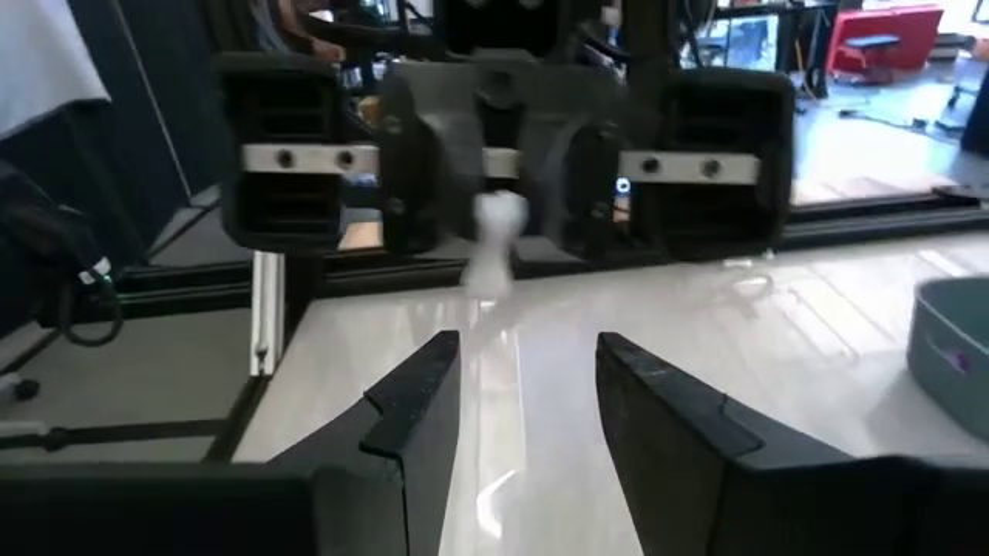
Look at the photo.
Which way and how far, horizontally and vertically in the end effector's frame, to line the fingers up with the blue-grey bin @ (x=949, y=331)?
right by 26.1 centimeters; down by 7.8 centimeters
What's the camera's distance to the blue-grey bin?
29.7 centimeters
